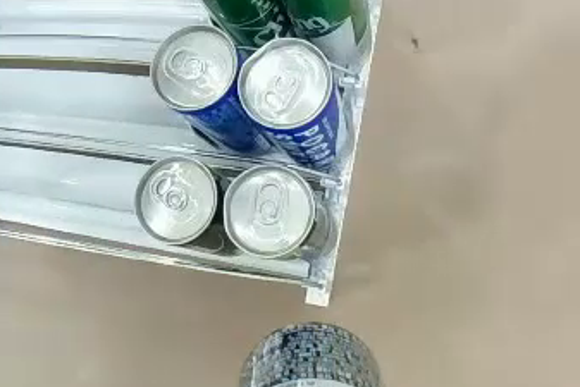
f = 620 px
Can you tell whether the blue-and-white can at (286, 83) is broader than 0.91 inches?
yes
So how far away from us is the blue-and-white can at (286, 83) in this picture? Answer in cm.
32.3 centimeters, roughly.
